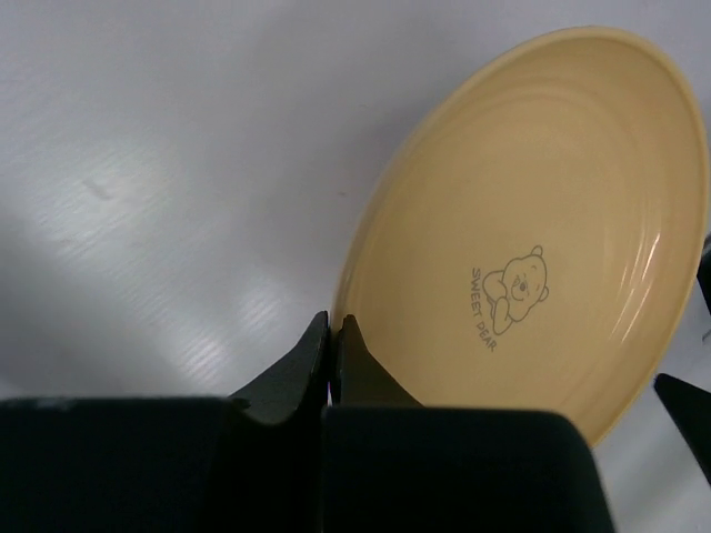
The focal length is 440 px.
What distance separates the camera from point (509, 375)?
203 millimetres

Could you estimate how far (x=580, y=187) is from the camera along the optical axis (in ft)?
0.62

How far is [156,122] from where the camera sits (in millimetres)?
268

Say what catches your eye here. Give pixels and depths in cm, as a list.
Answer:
- plate (534, 222): 18.5 cm

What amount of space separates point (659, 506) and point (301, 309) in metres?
0.52

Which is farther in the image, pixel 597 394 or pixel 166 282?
pixel 166 282

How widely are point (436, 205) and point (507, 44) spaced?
242 millimetres

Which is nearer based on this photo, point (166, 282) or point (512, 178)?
point (512, 178)

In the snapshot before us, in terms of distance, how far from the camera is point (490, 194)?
0.17 metres

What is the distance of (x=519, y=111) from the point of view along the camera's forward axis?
16.1cm

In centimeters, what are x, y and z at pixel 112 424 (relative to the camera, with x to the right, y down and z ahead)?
(-1.8, 1.2, 3.3)

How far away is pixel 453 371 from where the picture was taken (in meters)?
0.19

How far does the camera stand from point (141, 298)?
287mm

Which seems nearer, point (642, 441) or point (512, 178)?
point (512, 178)

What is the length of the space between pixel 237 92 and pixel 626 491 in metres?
0.58

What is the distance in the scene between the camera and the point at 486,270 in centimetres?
18.1

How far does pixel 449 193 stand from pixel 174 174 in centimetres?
19.3

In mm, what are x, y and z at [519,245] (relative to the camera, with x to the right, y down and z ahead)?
(70, -10, 185)
